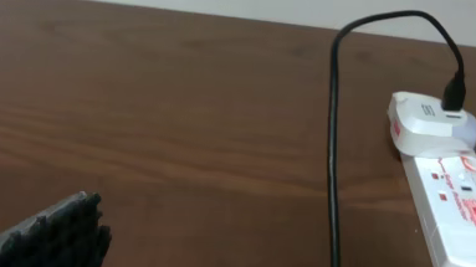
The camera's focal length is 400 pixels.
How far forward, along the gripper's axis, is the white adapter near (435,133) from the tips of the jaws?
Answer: around 0.213 meters
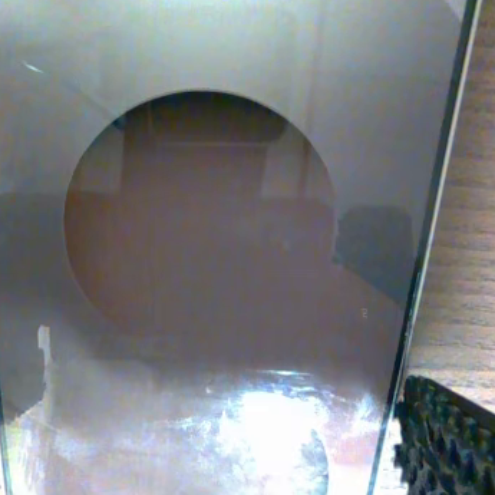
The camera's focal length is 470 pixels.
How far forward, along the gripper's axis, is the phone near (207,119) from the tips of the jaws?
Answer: around 0.008 meters
